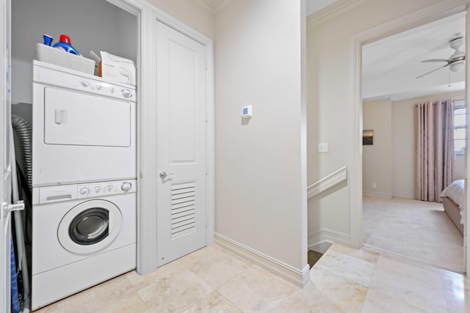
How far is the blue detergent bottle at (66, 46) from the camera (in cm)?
156.2
